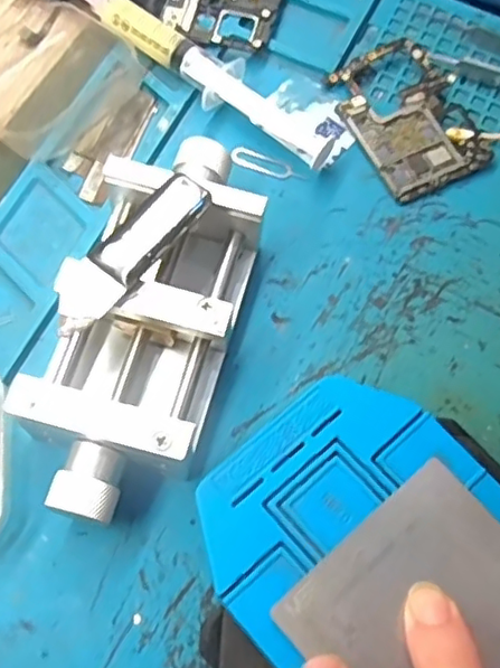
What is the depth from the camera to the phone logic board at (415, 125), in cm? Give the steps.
Edge pixels: (373, 48), (445, 186)
Real size parallel to the image plane: about 6.5 cm
Size in the image = sqrt((445 - 373)^2 + (186 - 48)^2) = 156 px
Focal length: about 660 px
Distance from the camera = focal length * real size / size in the image = 660 * 6.5 / 156 = 27.5 cm
